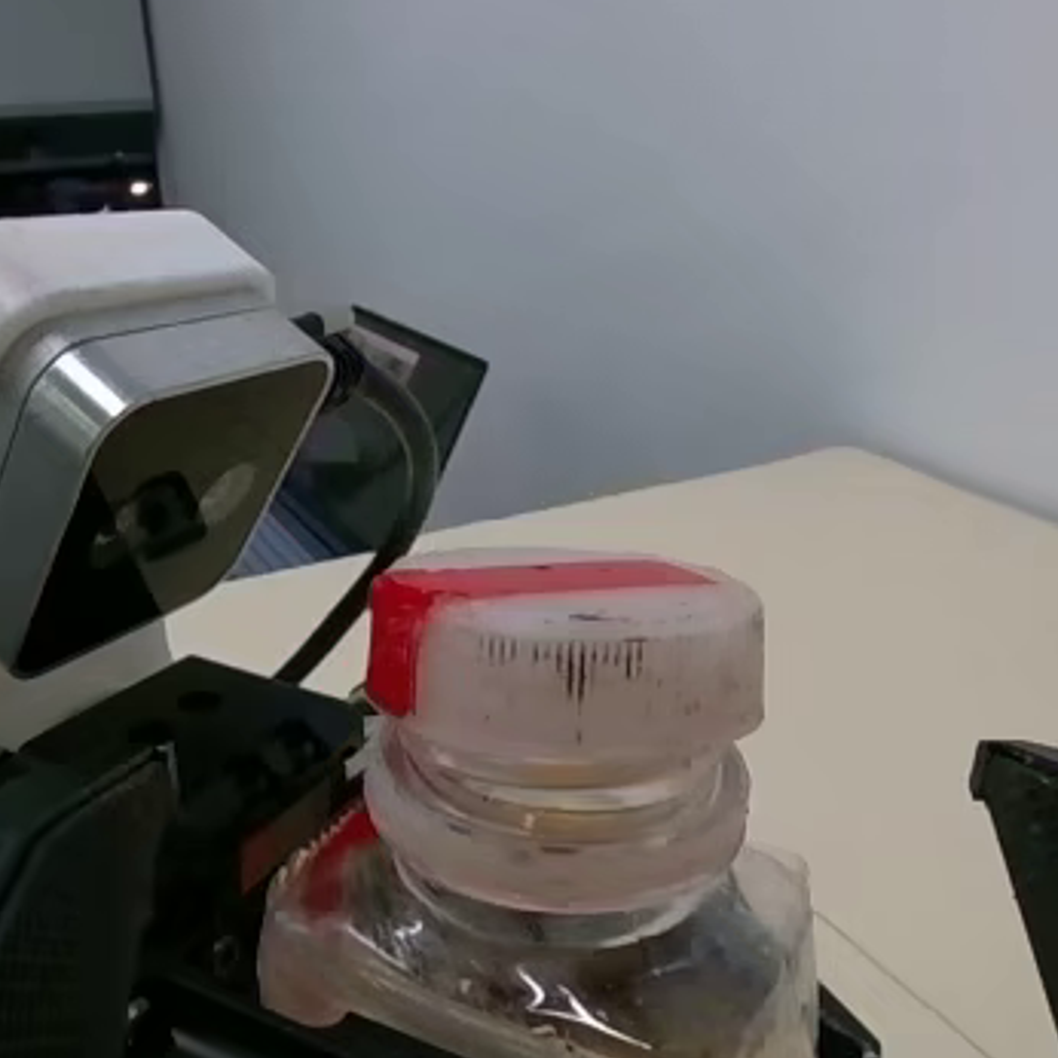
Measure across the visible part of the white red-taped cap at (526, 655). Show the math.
Actual size ≈ 3.9 cm
Edges: (371, 655), (762, 655)
Size in the image = 762 - 371 = 391 px
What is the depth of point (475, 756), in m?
0.11
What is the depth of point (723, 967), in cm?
11.8
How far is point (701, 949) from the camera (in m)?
0.12
